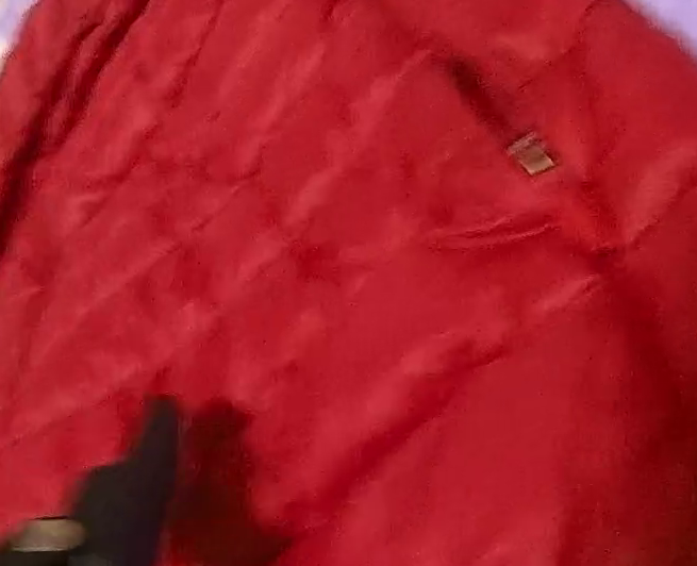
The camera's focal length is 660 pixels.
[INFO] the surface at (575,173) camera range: 0.10 m
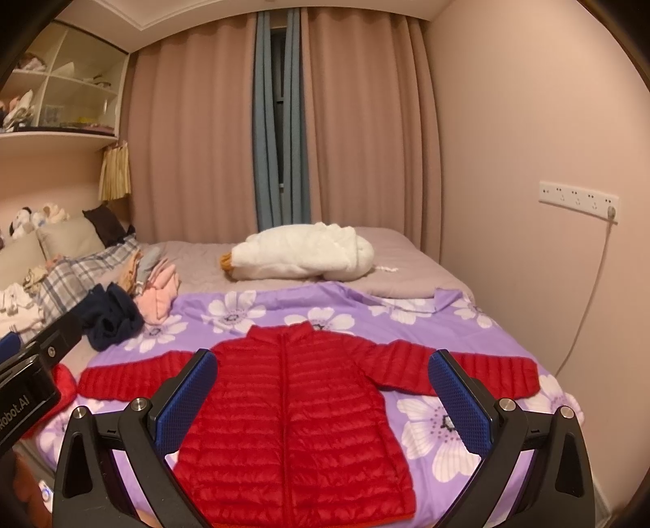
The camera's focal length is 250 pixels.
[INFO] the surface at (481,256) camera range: 1.20 m
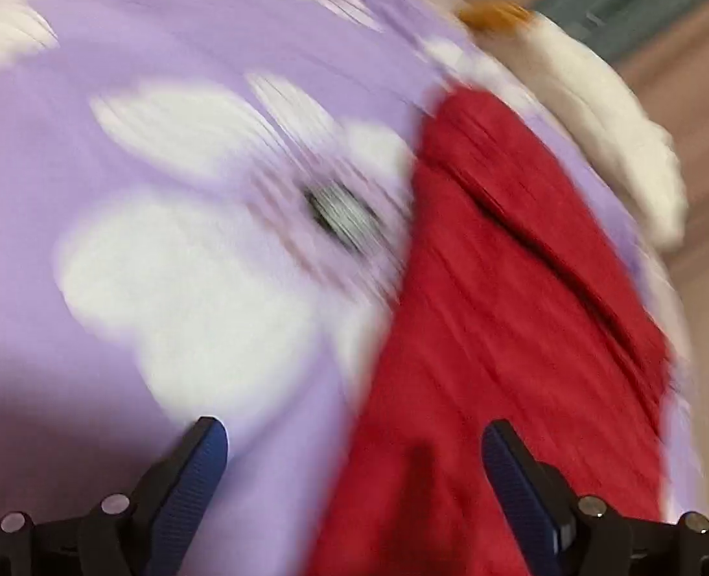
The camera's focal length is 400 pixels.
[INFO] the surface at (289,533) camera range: 0.11 m
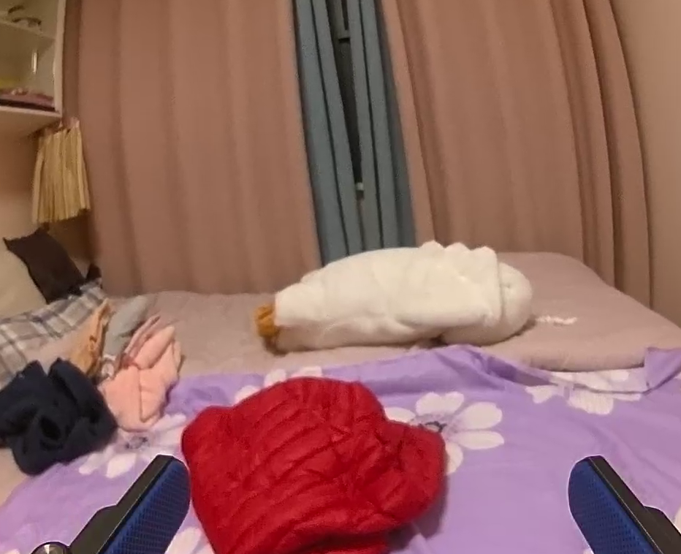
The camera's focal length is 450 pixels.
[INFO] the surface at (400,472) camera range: 0.45 m
